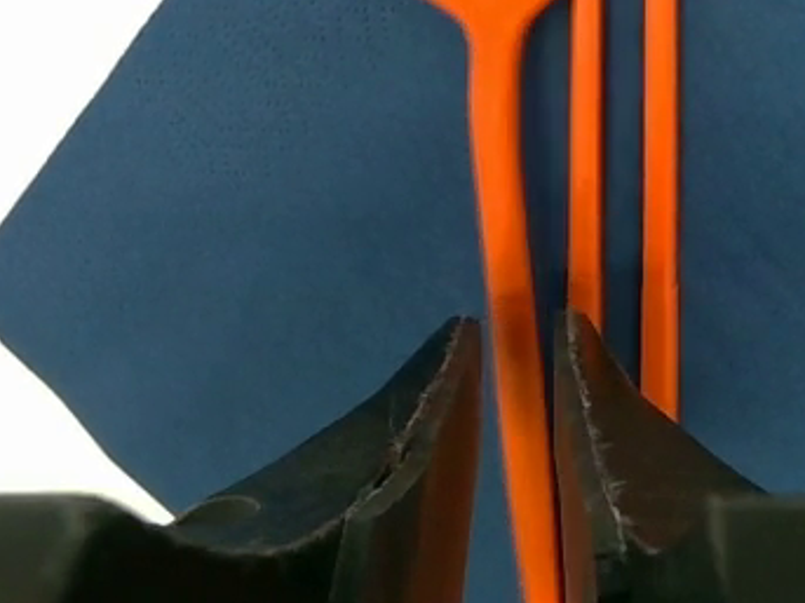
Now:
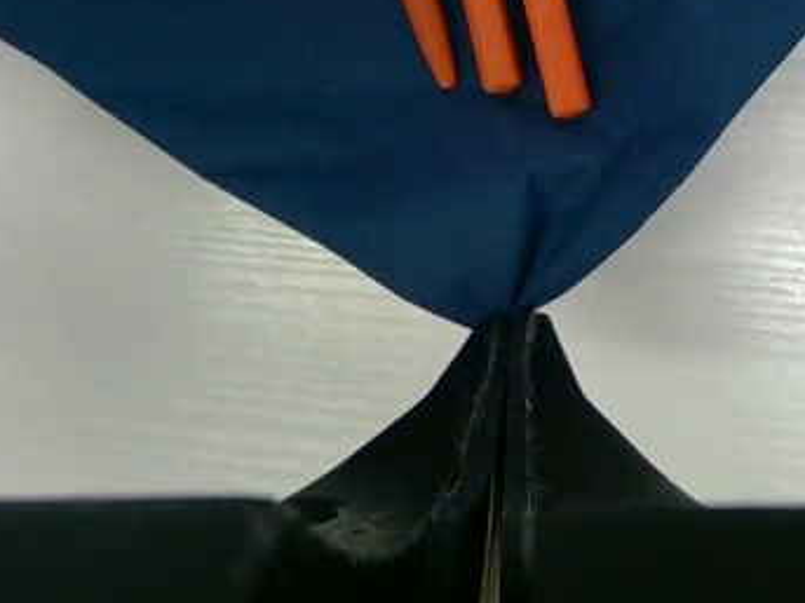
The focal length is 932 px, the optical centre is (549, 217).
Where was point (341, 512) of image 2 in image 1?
on the gripper
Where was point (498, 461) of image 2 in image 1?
on the gripper
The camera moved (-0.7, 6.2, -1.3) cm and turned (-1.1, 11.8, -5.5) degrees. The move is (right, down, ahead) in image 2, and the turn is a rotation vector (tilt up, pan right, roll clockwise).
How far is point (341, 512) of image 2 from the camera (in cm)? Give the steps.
Same point in image 1: it moves with the camera, so can't triangulate
Estimated depth ≈ 7.3 cm
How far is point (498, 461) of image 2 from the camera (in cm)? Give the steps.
Same point in image 1: it moves with the camera, so can't triangulate
Estimated depth ≈ 8.9 cm
